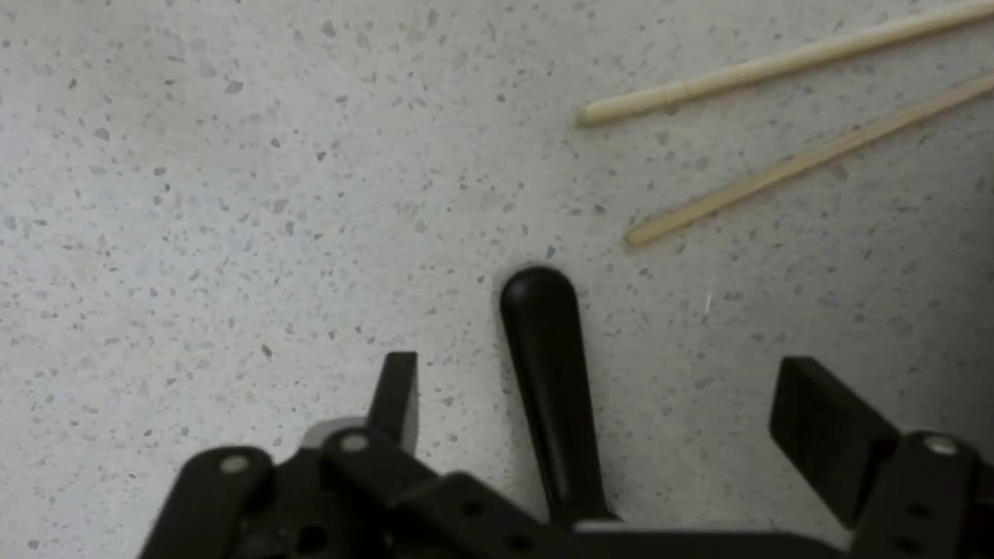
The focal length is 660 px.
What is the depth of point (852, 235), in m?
0.207
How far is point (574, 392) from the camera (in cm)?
21.6
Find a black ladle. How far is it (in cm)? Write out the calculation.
Pixel: (557, 393)
Edges: (522, 402), (589, 390)
Apparent size = sqrt((589 - 522)^2 + (402 - 390)^2) = 68 px
True size ≈ 2.2 cm
Depth = focal length * true size / apparent size = 660 * 2.2 / 68 = 21.4 cm
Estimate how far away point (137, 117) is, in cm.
19.1
